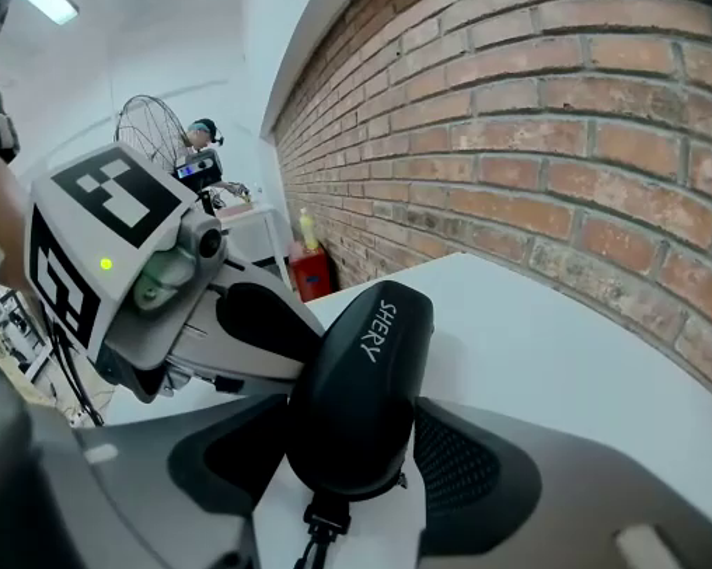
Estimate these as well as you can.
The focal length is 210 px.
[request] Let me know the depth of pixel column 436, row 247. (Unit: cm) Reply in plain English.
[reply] Pixel column 436, row 247 appears at a camera distance of 47.4 centimetres.
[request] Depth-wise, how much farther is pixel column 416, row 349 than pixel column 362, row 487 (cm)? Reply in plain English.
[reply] Along the optical axis, pixel column 416, row 349 is offset behind pixel column 362, row 487 by 4.6 centimetres.
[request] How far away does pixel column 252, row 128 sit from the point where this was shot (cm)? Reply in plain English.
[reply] Seen from the camera, pixel column 252, row 128 lies at a depth of 180.7 centimetres.
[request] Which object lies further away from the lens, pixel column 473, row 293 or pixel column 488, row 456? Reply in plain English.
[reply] Of pixel column 473, row 293 and pixel column 488, row 456, the one farther from the camera is pixel column 473, row 293.
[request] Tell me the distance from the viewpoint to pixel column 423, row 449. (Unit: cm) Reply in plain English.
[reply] Relative to the camera, pixel column 423, row 449 sits at a depth of 8.6 centimetres.
